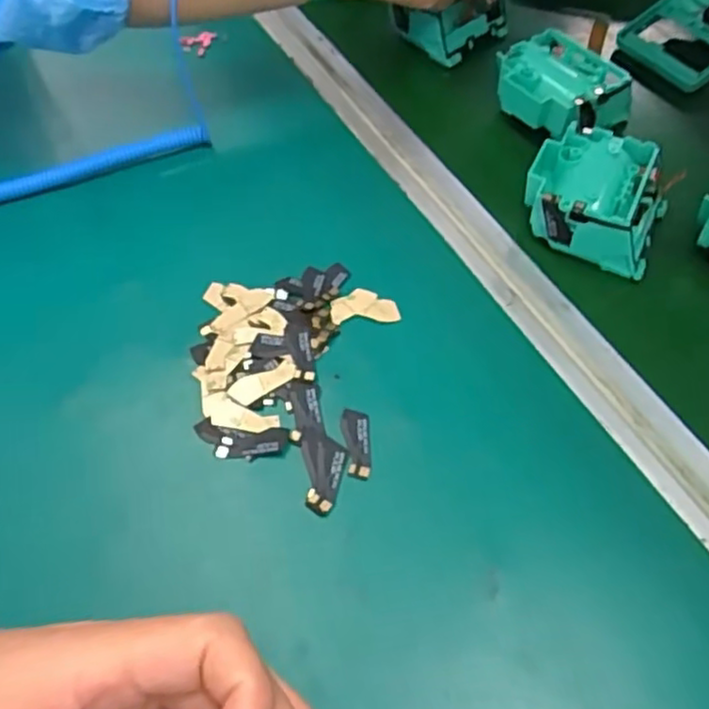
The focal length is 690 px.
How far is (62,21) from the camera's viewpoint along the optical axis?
0.381m

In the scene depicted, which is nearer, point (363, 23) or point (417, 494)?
point (417, 494)

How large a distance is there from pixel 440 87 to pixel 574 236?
0.731 ft

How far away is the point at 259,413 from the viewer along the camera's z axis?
34.7cm

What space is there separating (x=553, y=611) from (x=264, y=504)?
0.136 m

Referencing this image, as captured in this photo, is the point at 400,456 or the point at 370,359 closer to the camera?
the point at 400,456

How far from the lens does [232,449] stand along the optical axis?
1.104ft

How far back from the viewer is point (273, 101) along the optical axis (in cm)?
49.8

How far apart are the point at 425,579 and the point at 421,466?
0.053 meters

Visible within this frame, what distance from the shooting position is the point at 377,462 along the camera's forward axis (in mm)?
332

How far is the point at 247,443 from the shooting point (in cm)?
33.8

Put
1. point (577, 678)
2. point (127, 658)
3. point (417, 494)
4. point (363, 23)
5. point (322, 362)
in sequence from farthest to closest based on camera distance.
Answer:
point (363, 23)
point (322, 362)
point (417, 494)
point (577, 678)
point (127, 658)

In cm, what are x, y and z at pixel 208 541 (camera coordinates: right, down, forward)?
(-6.7, 8.6, 31.5)

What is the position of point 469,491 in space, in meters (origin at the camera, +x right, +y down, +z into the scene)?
(0.054, 0.064, 0.321)

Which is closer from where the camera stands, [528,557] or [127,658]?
[127,658]

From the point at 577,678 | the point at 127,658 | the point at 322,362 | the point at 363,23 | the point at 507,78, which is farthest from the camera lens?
the point at 363,23

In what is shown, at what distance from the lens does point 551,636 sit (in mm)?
284

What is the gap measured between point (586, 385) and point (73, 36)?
0.350m

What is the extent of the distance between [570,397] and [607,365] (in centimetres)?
3.1

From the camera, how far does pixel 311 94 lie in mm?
510

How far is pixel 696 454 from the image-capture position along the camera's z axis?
334mm

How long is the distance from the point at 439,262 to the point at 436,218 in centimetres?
3.7

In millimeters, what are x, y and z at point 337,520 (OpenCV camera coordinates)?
(-8, 77, 317)
